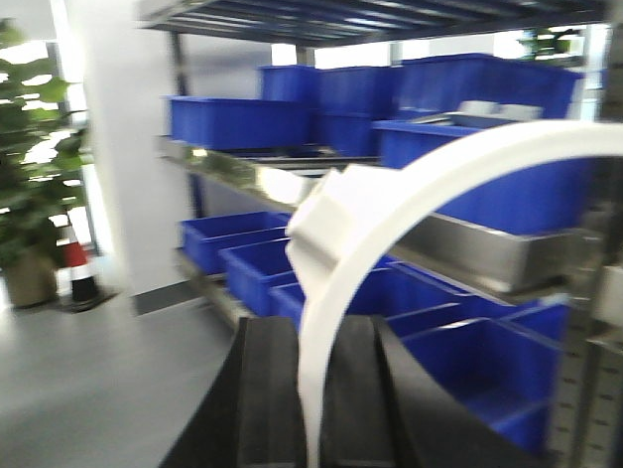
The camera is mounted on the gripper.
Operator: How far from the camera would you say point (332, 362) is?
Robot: 0.10 m
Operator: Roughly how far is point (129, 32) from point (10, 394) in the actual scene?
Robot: 1.58 m
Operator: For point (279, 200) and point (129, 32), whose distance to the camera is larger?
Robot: Point (129, 32)
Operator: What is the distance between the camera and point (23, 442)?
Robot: 1.77 m
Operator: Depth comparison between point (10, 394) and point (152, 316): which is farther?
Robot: Point (152, 316)
